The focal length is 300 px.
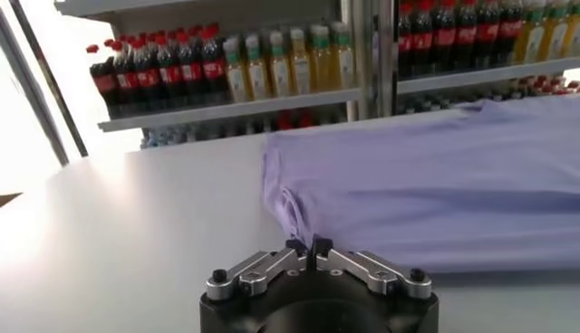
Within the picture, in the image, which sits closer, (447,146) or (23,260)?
(23,260)

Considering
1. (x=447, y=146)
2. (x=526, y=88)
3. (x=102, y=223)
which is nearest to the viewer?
(x=102, y=223)

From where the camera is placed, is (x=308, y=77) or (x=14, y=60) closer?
(x=308, y=77)

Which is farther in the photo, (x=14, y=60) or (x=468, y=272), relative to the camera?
(x=14, y=60)

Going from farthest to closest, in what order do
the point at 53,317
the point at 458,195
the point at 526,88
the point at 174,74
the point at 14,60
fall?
the point at 14,60
the point at 526,88
the point at 174,74
the point at 458,195
the point at 53,317

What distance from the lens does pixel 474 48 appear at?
0.987 m

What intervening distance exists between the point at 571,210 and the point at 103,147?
6.448 ft

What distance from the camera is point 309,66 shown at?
3.220ft

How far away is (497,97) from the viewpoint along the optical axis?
3.834 feet

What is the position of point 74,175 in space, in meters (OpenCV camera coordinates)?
(-0.324, 0.006, 0.447)

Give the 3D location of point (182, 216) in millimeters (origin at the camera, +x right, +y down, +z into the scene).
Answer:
(-115, 48, 319)

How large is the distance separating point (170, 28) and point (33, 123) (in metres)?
1.101

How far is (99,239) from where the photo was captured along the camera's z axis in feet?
0.986

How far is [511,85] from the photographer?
1.237 meters

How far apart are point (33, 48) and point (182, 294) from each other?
0.958 m

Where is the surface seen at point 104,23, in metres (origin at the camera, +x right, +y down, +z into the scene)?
(-0.758, -0.603, 1.211)

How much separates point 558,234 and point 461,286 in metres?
0.101

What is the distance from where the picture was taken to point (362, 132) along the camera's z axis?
0.437 metres

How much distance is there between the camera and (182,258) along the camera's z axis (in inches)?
10.34

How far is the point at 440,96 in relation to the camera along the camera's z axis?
1.238 metres

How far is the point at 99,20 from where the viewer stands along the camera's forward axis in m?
1.126

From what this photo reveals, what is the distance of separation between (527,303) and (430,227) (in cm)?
8.7

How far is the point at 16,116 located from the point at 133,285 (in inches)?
79.26
